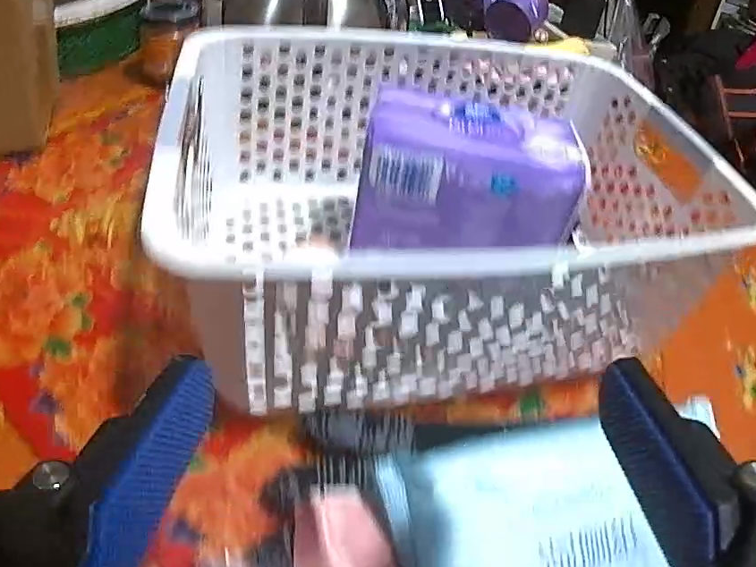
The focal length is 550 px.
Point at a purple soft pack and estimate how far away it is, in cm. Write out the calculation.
Position in the image: (465, 173)
Opposite edges: (362, 165), (582, 199)
Apparent size = sqrt((582 - 362)^2 + (199 - 165)^2) = 223 px
Real size ≈ 11.7 cm
Depth = focal length * real size / apparent size = 550 * 11.7 / 223 = 28.9 cm
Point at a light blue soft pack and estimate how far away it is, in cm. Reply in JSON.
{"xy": [537, 549], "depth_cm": 15.9}
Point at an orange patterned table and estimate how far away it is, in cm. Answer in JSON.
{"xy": [0, 325], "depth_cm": 25.1}
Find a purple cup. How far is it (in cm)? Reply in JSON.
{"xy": [519, 8], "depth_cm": 62.2}
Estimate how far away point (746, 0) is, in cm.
187.0
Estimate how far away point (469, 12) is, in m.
0.637
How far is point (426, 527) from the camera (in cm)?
16.4
